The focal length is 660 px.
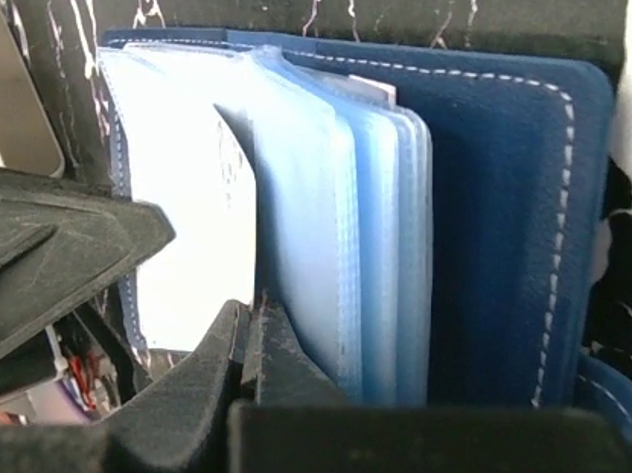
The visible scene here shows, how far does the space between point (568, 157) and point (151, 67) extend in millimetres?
109

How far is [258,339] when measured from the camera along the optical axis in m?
0.113

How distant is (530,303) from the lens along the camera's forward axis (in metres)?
0.103

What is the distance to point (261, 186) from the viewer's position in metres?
0.139

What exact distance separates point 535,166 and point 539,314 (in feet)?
0.074

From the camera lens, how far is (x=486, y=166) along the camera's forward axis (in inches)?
4.05

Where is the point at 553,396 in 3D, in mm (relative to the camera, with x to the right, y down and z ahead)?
(36, 25, 103)

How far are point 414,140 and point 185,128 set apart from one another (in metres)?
0.076

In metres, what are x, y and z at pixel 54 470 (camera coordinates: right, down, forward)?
(-0.013, 0.011, 0.031)

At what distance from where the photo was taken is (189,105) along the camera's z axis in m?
0.155

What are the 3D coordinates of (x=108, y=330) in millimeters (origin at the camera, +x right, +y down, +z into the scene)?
(-111, 50, 348)

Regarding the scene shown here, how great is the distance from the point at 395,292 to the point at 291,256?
31 mm

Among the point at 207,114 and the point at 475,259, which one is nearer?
the point at 475,259

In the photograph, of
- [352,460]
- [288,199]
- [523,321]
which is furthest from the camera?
[288,199]

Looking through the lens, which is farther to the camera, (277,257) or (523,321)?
(277,257)

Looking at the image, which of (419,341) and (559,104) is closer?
(559,104)

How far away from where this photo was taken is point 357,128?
107 millimetres

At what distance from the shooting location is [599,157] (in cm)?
8.8

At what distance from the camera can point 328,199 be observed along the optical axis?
0.114 meters

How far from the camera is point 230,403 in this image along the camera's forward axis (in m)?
0.086

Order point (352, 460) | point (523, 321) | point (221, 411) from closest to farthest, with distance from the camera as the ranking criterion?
point (352, 460), point (221, 411), point (523, 321)

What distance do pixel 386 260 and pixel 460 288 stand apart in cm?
1.6

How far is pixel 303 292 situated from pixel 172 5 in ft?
0.314
